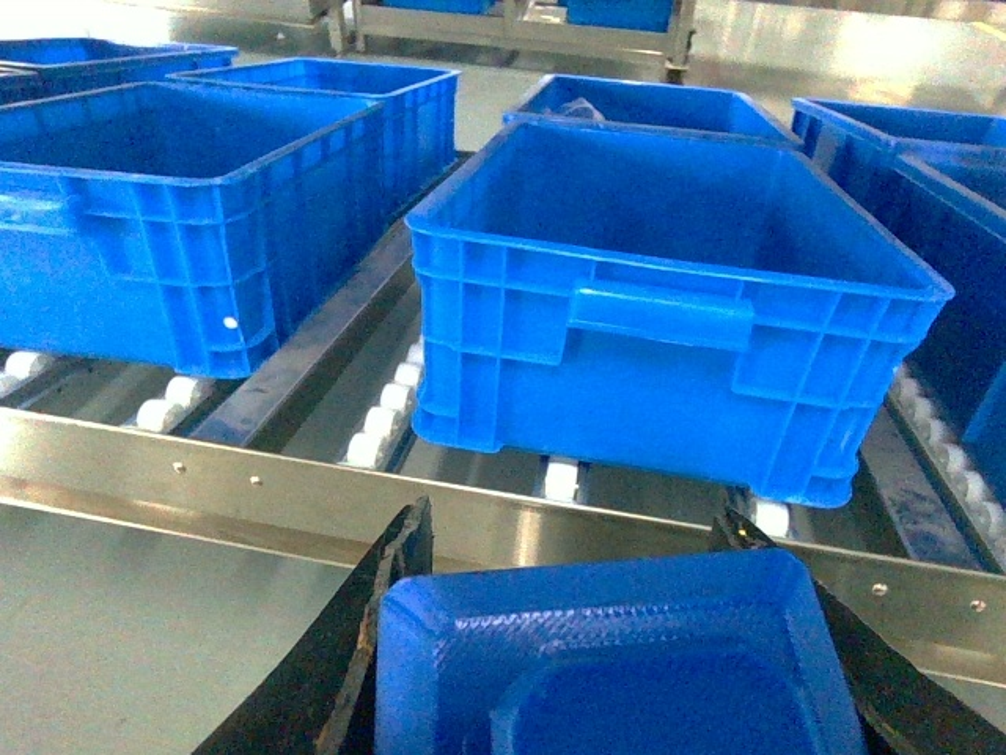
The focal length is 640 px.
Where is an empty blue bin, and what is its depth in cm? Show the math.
Pixel: (668, 313)
Edges: (414, 264), (915, 345)
Size in the image = √((915 - 414)² + (345 - 264)²) = 508 px
Physical size ≈ 29.8 cm
Distance = focal length × physical size / size in the image = 640 × 29.8 / 508 = 37.5 cm
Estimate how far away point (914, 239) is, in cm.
64.6
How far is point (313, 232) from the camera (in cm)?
60.0
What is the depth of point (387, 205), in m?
0.862
